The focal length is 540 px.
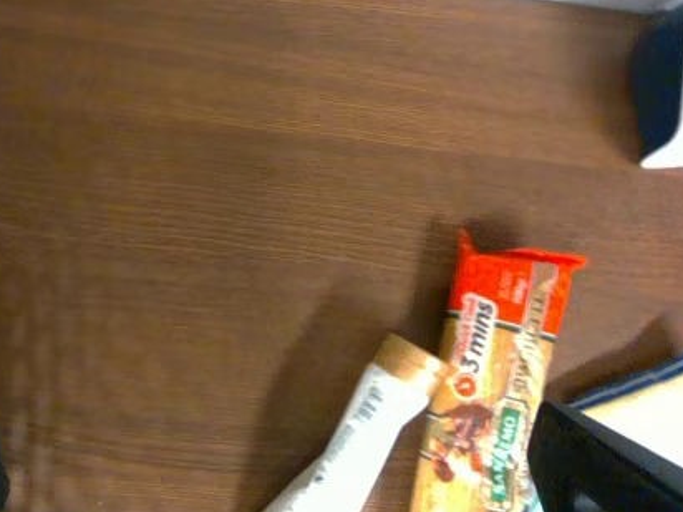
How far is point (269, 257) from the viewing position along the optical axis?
0.426 metres

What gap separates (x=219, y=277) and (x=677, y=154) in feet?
1.271

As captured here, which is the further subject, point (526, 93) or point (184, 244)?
point (526, 93)

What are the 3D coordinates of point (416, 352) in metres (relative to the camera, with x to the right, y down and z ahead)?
(0.050, 0.066, 0.383)

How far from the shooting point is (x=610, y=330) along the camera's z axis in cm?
47.7

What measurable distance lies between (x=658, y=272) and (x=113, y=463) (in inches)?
18.51

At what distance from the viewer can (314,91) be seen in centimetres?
45.0

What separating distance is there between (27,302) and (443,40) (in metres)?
0.407

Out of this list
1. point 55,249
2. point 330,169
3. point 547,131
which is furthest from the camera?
point 547,131

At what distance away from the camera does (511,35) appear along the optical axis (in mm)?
492

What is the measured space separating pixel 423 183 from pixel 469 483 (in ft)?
0.757

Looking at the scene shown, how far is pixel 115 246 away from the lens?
0.402 meters

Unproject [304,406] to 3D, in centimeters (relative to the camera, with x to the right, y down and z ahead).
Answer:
(-3.0, 11.6, 41.8)

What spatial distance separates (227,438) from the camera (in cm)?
40.3

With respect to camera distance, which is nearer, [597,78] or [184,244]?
[184,244]

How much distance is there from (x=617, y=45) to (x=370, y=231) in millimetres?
287

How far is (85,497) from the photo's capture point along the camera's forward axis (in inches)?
14.83

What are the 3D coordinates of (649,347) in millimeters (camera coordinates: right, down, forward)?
(252, 75, 482)

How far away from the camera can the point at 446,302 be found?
1.481 ft

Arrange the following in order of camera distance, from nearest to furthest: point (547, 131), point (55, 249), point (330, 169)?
point (55, 249) < point (330, 169) < point (547, 131)

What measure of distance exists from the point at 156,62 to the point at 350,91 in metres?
0.164

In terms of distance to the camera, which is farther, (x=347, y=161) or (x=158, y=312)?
(x=347, y=161)

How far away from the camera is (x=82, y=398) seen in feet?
1.260
